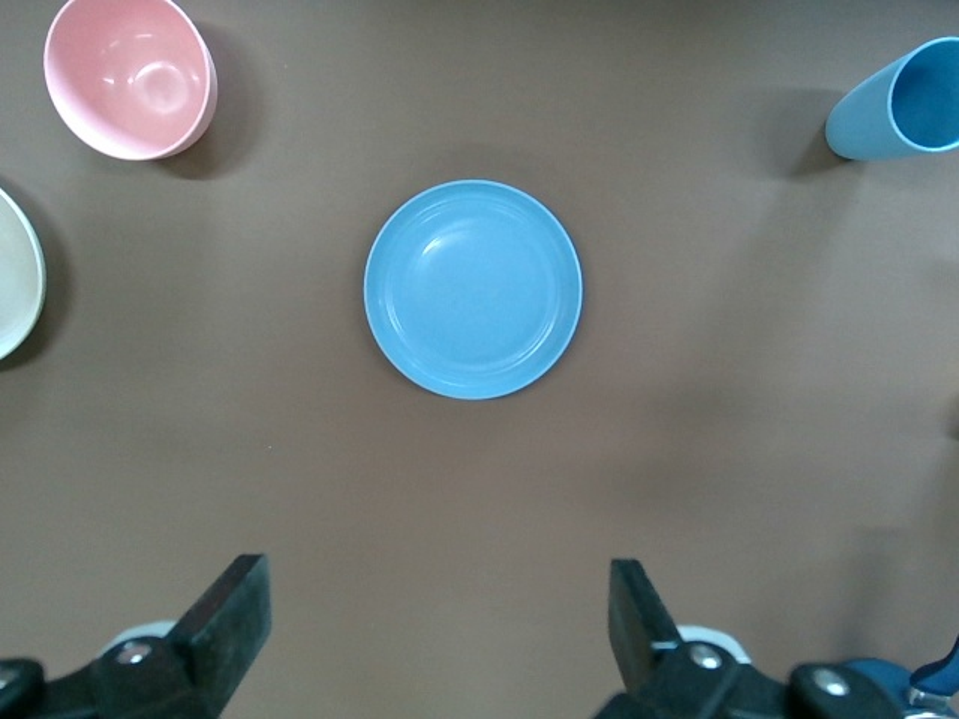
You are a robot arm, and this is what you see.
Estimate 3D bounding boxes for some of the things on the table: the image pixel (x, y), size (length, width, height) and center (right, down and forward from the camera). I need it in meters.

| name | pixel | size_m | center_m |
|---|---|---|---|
| blue plate | [474, 288] | [0.196, 0.194, 0.016] | [-0.006, -0.064, 0.543] |

